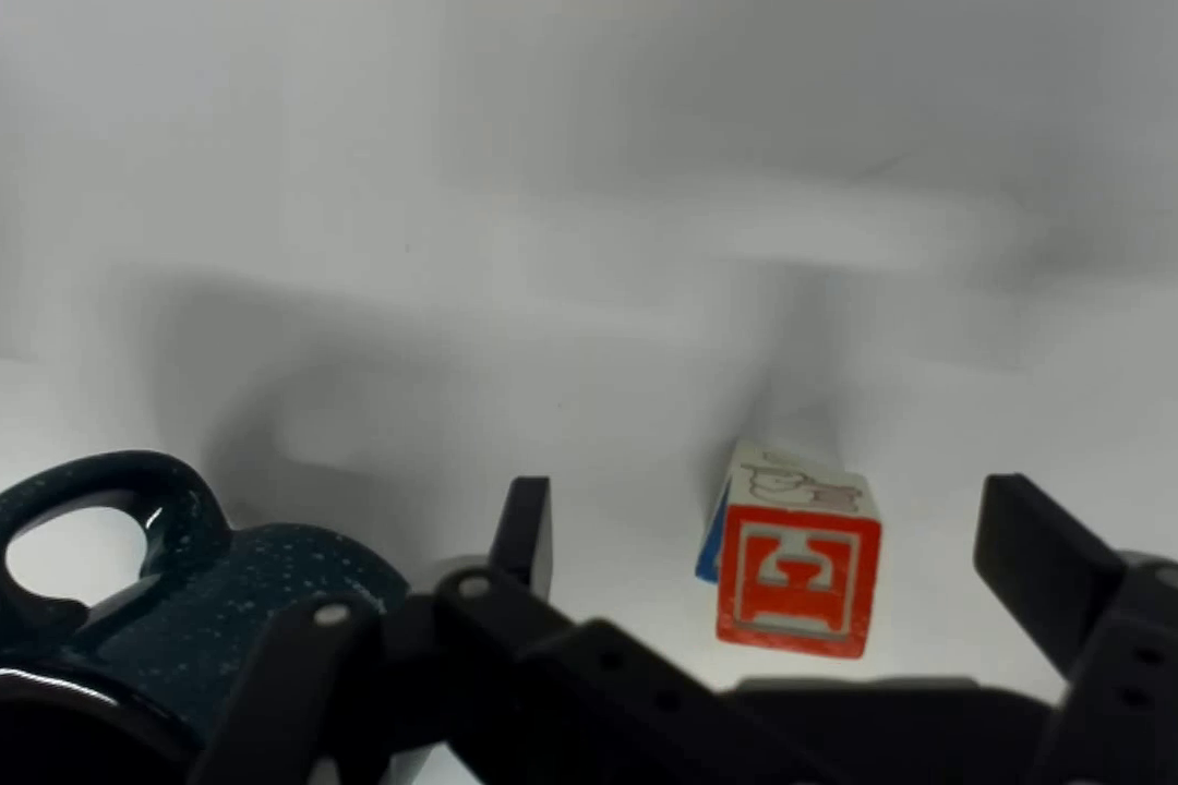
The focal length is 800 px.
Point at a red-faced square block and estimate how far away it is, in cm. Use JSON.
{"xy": [801, 557], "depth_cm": 15.6}
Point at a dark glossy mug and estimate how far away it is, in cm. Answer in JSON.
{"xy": [77, 693], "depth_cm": 15.7}
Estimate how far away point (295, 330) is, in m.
0.233
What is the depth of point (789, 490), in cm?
16.4
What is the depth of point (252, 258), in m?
0.231
